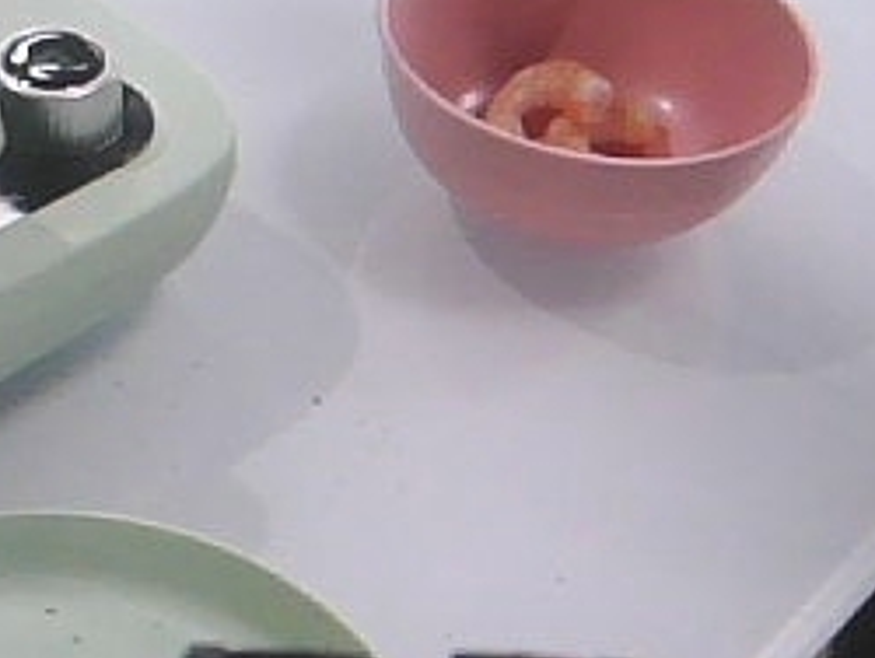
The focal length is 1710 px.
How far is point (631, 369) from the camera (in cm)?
50.4
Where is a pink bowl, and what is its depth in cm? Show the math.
Location: (677, 26)
Edges: (386, 80), (813, 80)
Size in the image = 813 - 386 = 427 px
Physical size ≈ 13.4 cm
Depth = focal length * physical size / size in the image = 1710 * 13.4 / 427 = 53.7 cm
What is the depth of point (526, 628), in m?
0.432
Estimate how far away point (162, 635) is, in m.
0.412
